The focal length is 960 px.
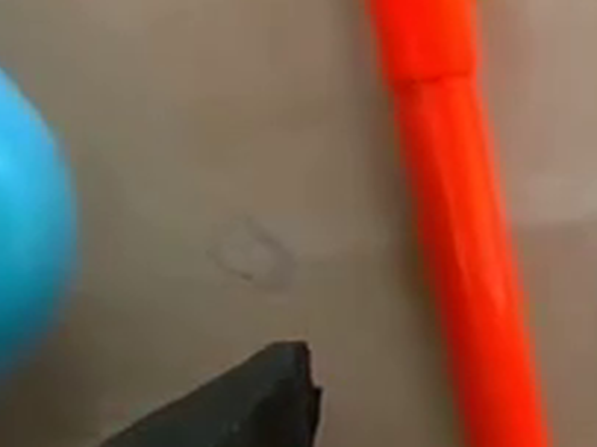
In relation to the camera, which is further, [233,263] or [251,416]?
[233,263]

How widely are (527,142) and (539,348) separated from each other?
2.6 centimetres

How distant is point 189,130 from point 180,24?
0.013 m

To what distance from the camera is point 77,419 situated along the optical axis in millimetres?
121

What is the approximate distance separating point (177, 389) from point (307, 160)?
0.032 meters

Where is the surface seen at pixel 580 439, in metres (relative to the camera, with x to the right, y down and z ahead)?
(0.036, 0.028, 0.117)

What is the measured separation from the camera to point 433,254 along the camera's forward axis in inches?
4.49

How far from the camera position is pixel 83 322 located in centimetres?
12.0

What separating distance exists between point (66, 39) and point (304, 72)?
2.8cm

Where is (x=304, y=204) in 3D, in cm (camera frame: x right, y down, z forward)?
(0.1, -0.2, 11.8)

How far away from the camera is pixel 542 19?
0.116 m

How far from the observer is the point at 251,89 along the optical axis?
0.388ft

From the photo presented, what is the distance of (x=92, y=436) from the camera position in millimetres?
120

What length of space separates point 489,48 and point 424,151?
0.016 meters

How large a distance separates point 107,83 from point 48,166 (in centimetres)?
2.8

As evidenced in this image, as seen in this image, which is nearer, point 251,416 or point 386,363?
point 251,416

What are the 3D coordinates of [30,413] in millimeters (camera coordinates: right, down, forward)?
(-31, 23, 121)

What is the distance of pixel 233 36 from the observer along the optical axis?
0.388ft

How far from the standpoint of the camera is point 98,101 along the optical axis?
11.9 cm

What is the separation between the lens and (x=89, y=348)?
0.120m
